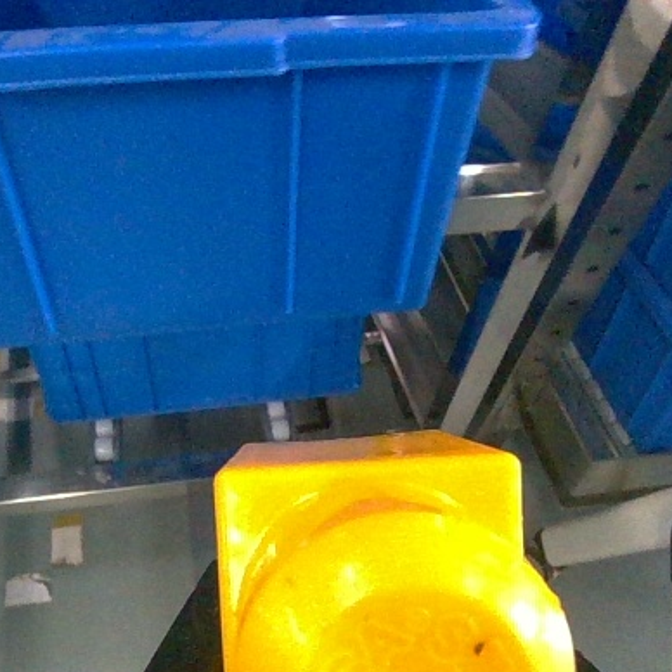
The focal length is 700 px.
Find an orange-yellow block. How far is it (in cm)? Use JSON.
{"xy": [392, 639], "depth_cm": 6.1}
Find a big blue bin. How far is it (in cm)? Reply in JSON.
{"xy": [130, 172], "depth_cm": 32.7}
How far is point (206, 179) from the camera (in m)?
0.336
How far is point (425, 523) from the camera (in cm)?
6.5
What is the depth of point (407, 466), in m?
0.072
